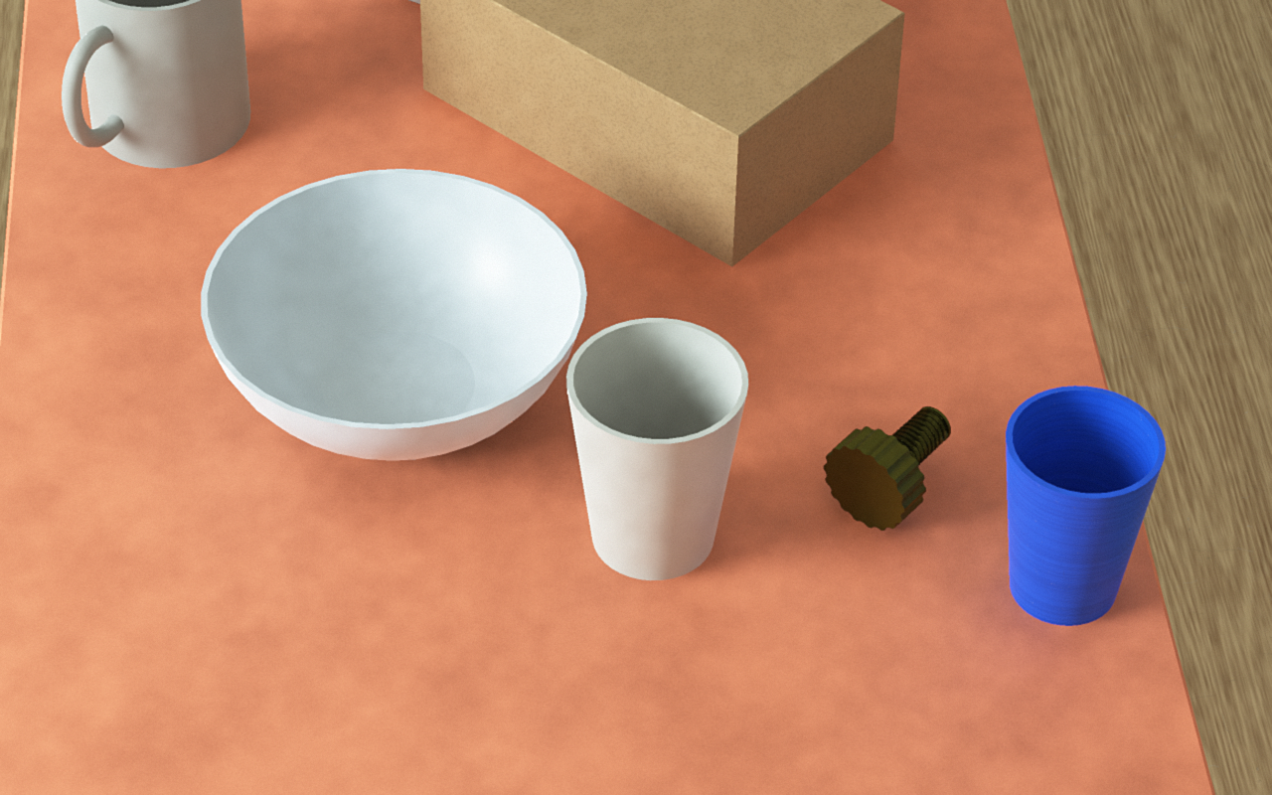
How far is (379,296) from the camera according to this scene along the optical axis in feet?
5.560

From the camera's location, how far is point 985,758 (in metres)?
1.497

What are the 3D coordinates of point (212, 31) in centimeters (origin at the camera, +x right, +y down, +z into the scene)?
(-22.1, -19.1, 173.4)

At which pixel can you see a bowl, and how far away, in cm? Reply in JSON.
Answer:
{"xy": [394, 311], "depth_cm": 169.4}

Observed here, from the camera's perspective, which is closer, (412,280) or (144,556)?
(144,556)

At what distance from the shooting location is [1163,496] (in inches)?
109.50

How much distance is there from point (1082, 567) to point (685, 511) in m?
0.184

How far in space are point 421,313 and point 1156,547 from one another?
1.188 meters

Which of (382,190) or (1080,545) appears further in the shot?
(382,190)

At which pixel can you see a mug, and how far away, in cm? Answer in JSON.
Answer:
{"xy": [159, 79], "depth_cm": 174.0}

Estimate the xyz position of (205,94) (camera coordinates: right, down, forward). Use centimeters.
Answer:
(-22.8, -16.0, 175.7)

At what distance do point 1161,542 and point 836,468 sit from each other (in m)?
1.205

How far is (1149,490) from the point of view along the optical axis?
4.913ft

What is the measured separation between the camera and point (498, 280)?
5.524ft

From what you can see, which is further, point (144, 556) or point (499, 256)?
point (499, 256)

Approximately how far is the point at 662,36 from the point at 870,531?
30.1 cm

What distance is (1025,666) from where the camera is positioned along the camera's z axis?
1537 mm

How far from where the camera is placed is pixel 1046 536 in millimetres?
1509

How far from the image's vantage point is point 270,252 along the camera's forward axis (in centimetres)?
166.9
